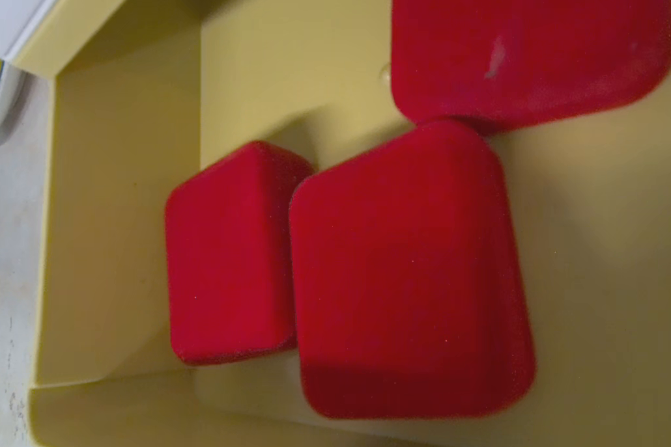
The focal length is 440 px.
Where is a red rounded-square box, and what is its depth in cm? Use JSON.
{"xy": [407, 280], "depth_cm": 9.0}
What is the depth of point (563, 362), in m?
0.09
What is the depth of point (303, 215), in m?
0.11
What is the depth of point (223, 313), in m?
0.13
